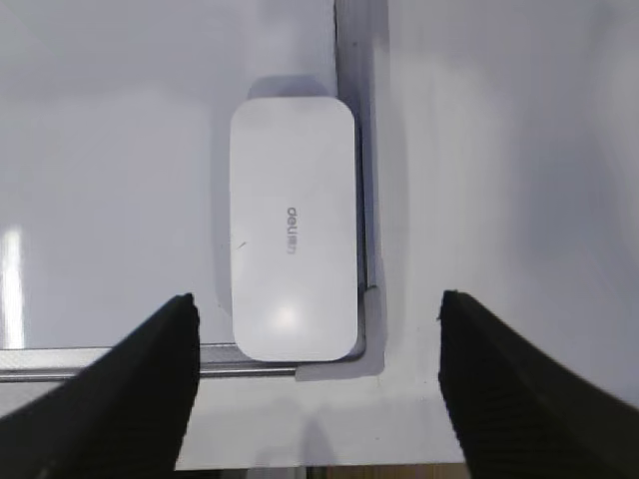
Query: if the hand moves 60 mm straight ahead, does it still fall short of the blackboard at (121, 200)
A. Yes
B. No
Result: A
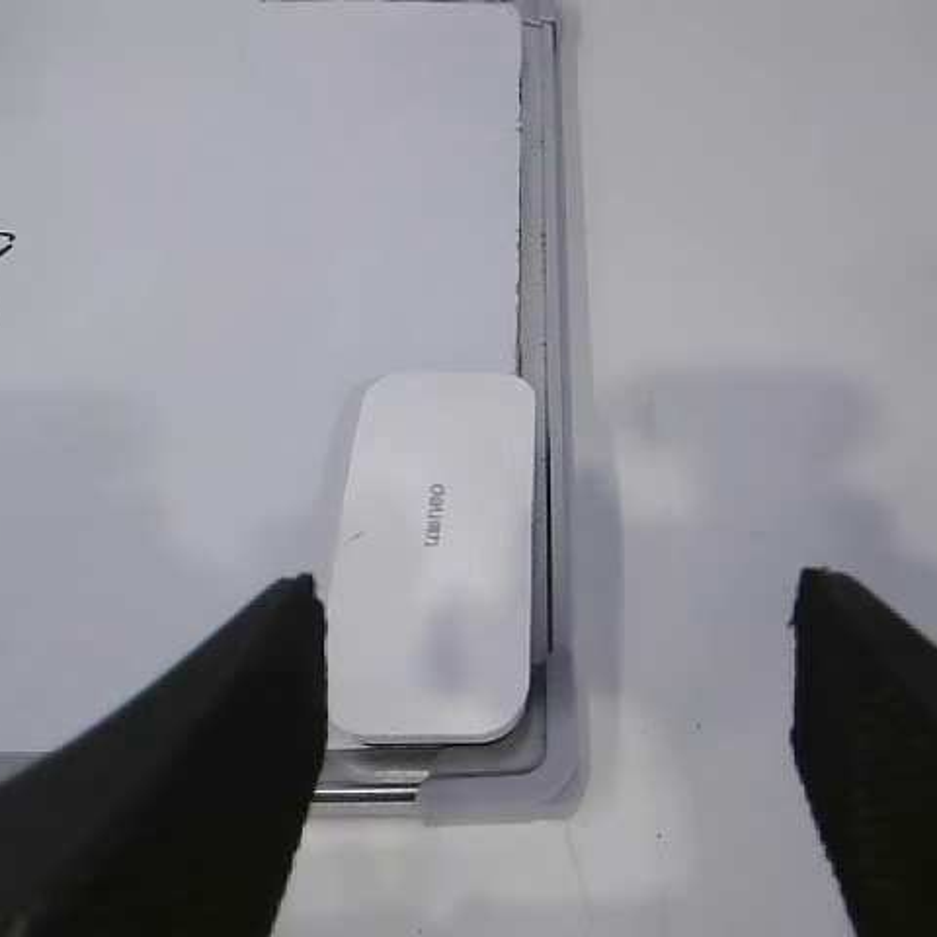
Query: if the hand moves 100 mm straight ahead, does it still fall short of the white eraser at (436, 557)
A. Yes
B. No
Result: A
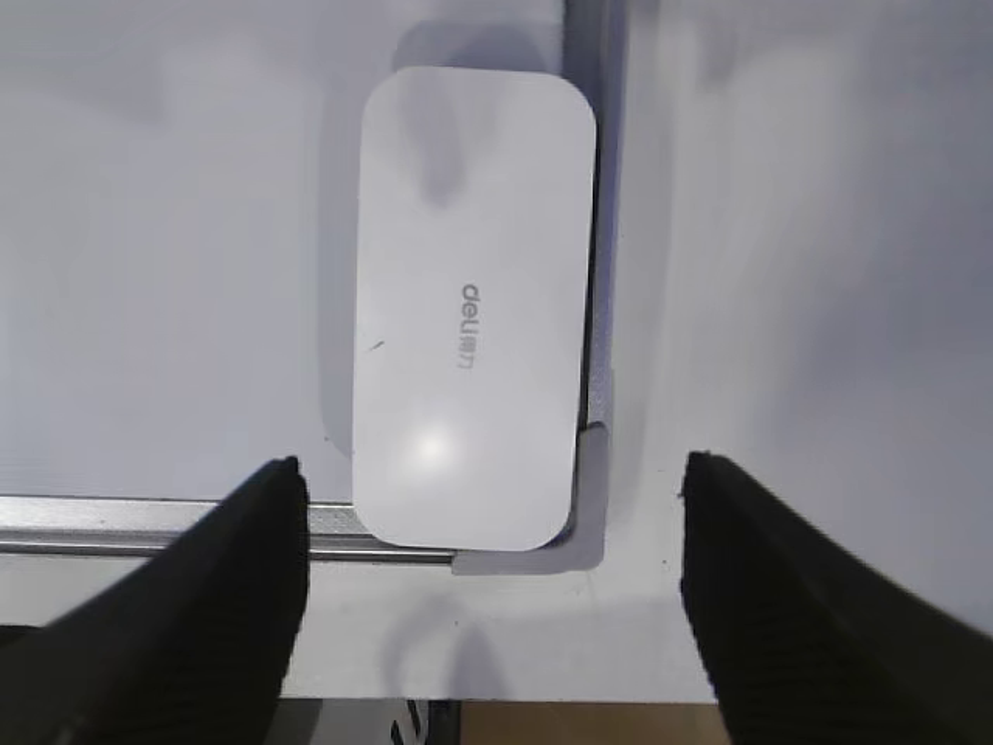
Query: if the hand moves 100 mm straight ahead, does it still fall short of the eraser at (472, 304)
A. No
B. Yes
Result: A
